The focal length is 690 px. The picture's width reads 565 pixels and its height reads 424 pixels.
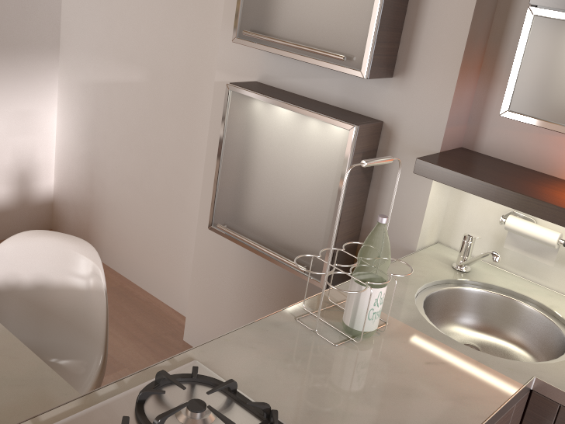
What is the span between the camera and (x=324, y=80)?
247cm

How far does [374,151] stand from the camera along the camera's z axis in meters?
2.36

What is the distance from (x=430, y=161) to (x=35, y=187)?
2670 mm

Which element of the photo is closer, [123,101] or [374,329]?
[374,329]

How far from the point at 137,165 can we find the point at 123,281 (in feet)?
2.16

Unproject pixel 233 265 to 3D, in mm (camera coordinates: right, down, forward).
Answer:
(-208, 231, 2949)

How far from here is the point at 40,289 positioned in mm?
2171

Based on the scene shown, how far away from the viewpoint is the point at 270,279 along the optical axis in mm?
2820

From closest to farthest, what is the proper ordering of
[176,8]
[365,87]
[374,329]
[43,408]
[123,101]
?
[43,408] < [374,329] < [365,87] < [176,8] < [123,101]

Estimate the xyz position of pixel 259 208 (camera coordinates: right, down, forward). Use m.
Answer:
(-0.09, -0.01, 2.57)

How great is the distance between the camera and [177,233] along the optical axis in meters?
3.39

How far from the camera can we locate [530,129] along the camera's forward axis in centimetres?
218

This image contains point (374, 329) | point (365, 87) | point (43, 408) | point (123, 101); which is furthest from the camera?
point (123, 101)

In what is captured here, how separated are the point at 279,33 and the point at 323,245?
2.46 ft

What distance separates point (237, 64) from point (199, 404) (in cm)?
168

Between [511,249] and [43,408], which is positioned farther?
[511,249]

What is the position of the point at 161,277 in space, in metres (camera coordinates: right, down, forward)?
(-0.63, 0.34, 3.54)

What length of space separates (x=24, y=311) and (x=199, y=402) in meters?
1.07

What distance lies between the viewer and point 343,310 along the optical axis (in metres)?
1.88

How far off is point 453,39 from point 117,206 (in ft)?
7.10

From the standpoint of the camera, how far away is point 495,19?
2.18 m

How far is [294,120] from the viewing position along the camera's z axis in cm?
238

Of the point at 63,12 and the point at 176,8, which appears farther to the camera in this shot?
the point at 63,12
